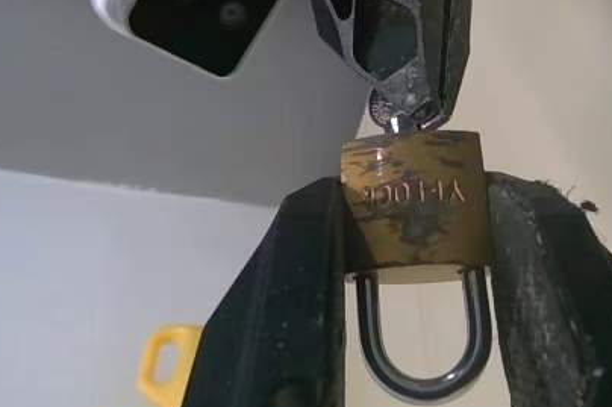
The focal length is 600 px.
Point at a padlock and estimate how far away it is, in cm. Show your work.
Position in the image: (417, 200)
Opposite edges: (414, 133), (424, 401)
Size in pixels = √((424 - 414)² + (401 - 133)²) = 268 px
Real size ≈ 4.2 cm
Depth = focal length × real size / size in pixels = 600 × 4.2 / 268 = 9.4 cm
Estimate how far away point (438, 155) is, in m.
0.097
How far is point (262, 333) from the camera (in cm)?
6.3
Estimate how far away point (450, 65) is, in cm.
10.8
